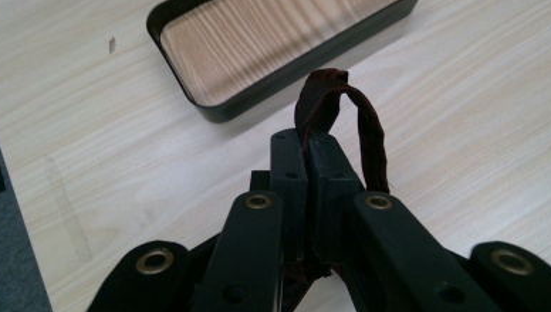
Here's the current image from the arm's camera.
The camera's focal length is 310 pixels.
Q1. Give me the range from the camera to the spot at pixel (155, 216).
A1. ~21.8 centimetres

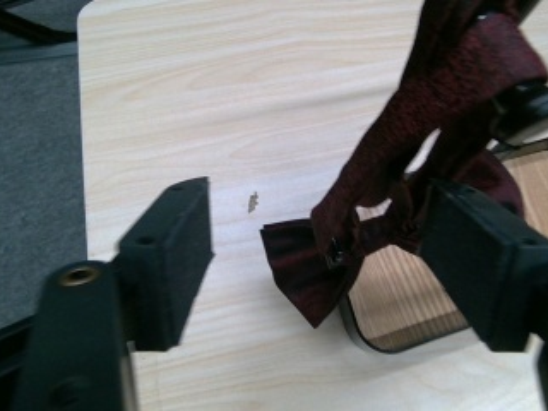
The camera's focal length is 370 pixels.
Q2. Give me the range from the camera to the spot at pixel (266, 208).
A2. ~25.7 centimetres

